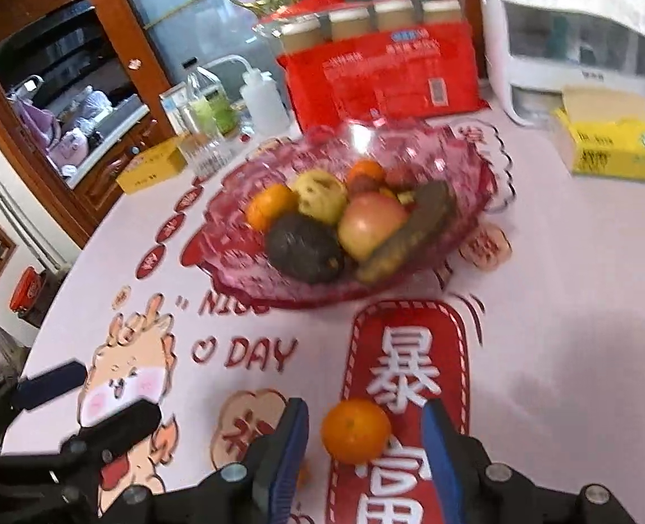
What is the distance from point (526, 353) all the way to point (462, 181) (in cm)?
16.0

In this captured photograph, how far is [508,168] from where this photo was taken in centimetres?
36.0

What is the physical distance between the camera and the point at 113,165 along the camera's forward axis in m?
1.395

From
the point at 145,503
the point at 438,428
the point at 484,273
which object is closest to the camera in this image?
the point at 145,503

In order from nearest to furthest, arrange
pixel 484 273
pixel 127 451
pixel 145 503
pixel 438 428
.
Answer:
1. pixel 145 503
2. pixel 438 428
3. pixel 127 451
4. pixel 484 273

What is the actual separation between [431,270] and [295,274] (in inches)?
4.72

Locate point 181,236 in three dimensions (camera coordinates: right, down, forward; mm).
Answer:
(-207, -43, 475)

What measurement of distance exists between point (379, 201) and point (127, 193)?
0.664 meters

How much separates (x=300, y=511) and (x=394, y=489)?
70 millimetres

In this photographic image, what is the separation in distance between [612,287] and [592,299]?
0.092ft

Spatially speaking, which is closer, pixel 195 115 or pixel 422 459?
pixel 422 459

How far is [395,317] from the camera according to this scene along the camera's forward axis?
0.903 feet

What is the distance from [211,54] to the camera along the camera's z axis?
2.057 ft

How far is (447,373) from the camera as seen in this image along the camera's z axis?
22.9 centimetres

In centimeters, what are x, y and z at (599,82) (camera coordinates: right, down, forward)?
(33.9, -25.7, 29.1)

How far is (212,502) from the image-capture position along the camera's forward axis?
61mm

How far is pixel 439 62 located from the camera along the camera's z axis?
41.5cm

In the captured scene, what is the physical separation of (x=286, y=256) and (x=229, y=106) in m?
0.490

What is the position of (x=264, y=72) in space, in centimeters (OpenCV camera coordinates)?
(-13.3, -41.1, 65.2)

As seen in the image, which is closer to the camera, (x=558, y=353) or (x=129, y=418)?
(x=129, y=418)

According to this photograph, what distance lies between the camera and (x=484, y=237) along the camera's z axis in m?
0.302

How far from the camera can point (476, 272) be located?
0.915 ft

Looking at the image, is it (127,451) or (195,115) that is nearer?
(127,451)
